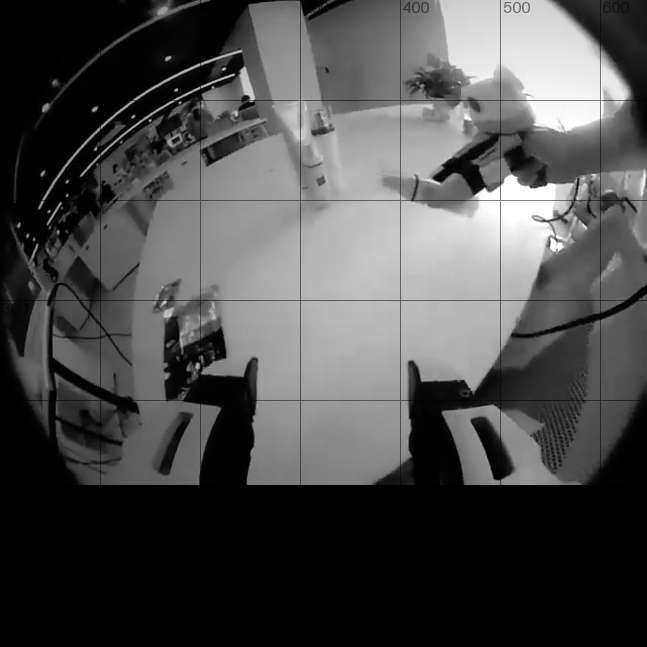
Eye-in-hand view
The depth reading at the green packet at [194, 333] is 0.230 metres.
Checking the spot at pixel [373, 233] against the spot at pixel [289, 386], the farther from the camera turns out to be the spot at pixel [373, 233].
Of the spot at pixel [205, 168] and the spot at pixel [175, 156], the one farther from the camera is the spot at pixel [175, 156].
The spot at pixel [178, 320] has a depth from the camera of 0.247 metres.
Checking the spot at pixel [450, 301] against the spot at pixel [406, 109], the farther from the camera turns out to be the spot at pixel [406, 109].
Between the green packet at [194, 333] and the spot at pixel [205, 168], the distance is 0.913 metres.
